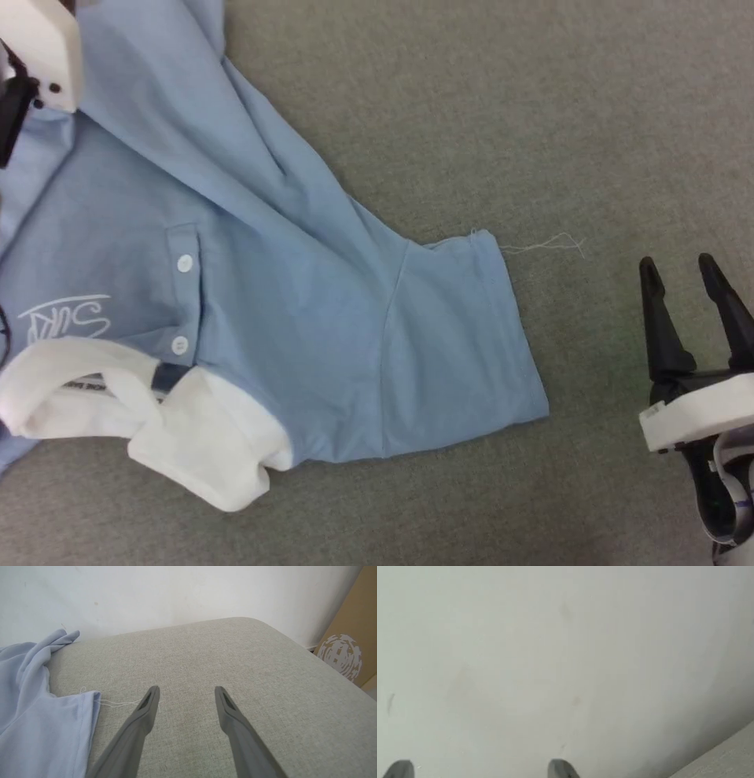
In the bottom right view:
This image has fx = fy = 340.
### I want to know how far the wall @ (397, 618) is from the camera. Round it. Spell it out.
Nineteen centimetres.

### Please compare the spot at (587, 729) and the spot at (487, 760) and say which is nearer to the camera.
The spot at (487, 760).

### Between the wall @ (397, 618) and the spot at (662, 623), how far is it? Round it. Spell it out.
Twenty-two centimetres.

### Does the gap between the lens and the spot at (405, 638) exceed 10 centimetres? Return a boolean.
True

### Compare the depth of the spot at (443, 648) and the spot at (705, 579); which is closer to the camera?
The spot at (443, 648).

